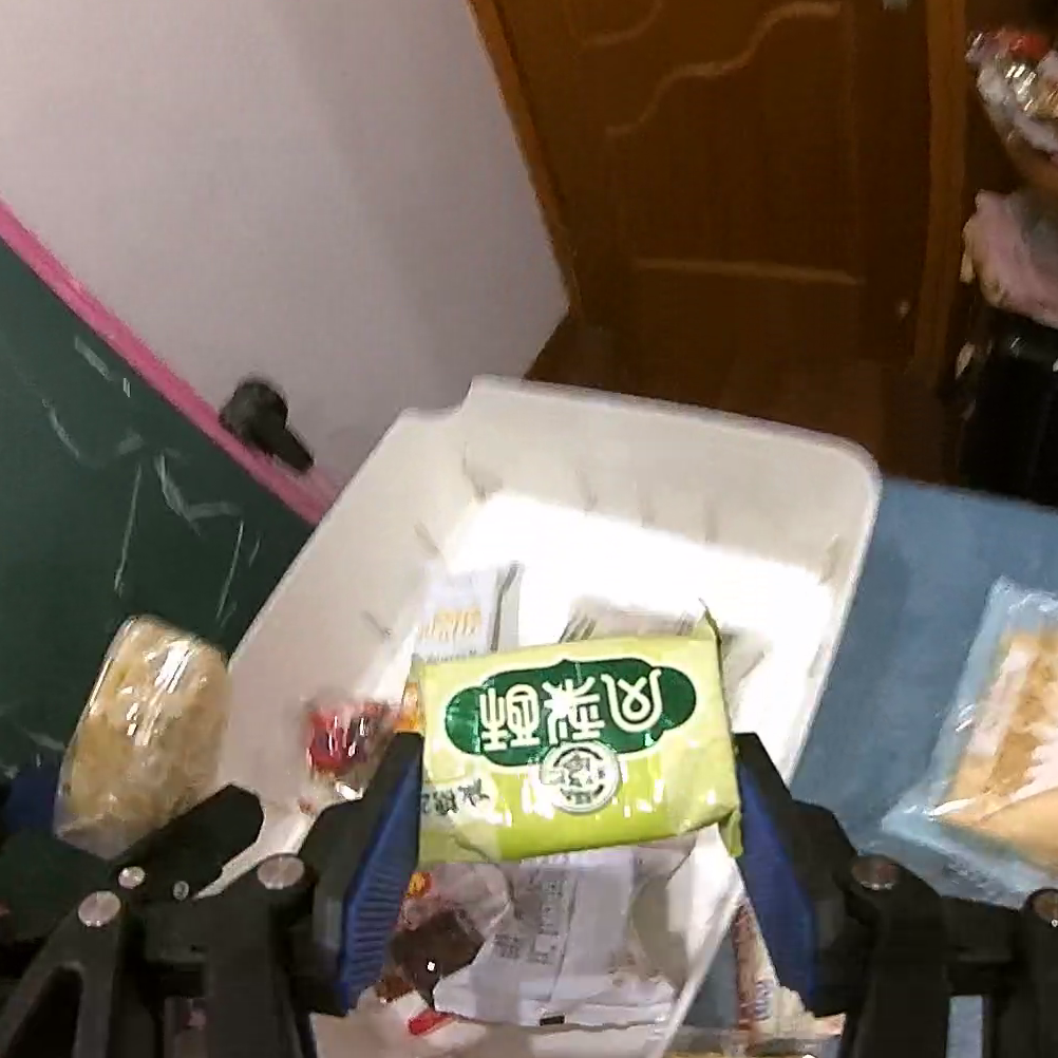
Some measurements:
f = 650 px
Q: Wiping the photo from its left edge toward its right edge, which gets reached sooner, the green packet @ (584, 743) or the small packet @ (150, 729)?
A: the small packet
Q: If a reach ended at the small packet @ (150, 729) instead of the green packet @ (584, 743), which way must the arm go to fix it, left or right?
A: right
